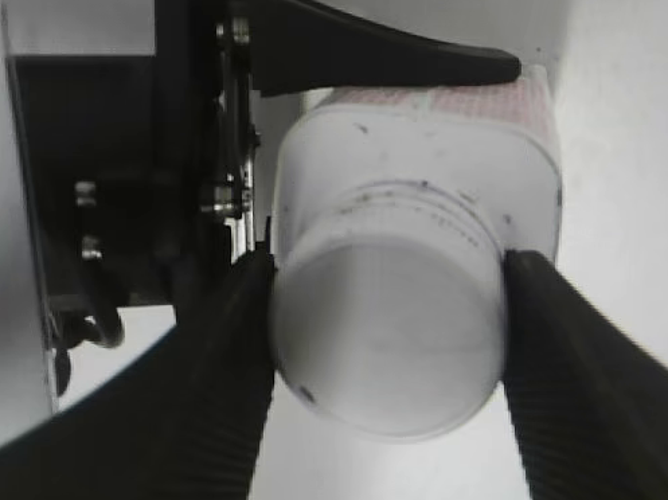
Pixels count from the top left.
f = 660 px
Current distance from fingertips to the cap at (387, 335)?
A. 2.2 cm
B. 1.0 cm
A
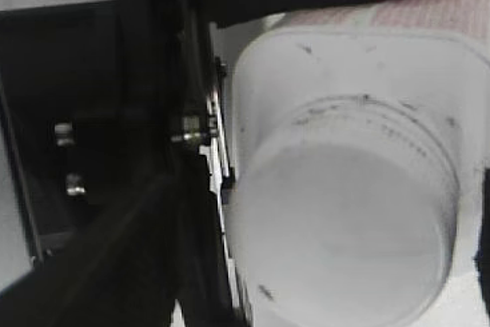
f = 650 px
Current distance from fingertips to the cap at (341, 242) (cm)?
1.4 cm.
